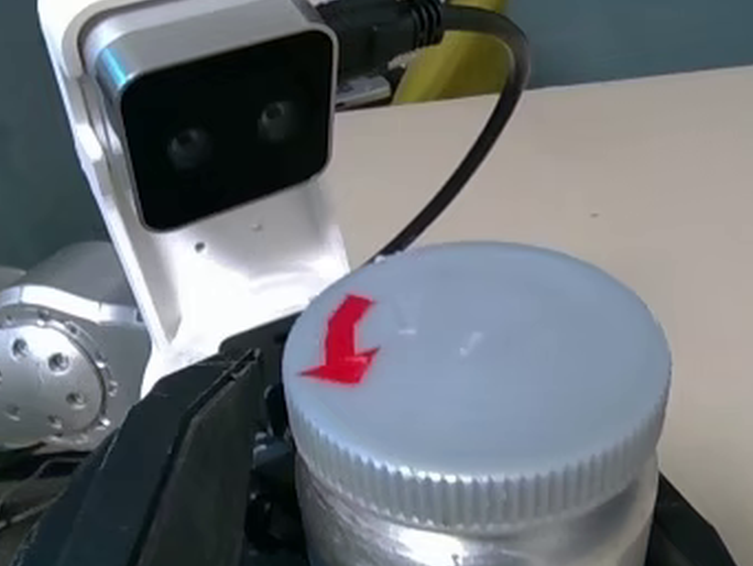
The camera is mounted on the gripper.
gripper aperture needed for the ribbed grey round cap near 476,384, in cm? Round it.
About 5 cm.
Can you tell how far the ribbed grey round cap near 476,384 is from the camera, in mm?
About 118 mm.
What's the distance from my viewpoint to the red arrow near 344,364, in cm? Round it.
About 12 cm.
